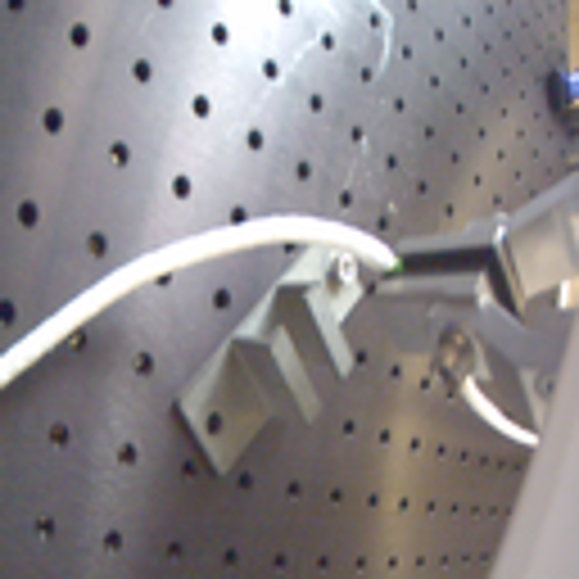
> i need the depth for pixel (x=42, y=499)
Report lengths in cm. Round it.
About 14 cm.
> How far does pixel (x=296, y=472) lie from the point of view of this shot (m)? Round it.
About 0.20 m.
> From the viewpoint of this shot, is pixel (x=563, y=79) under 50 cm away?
Yes.
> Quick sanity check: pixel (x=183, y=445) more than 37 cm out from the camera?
No.
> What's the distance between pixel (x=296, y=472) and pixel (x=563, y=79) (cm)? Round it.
About 33 cm.
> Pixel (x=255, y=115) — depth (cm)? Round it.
About 18 cm.
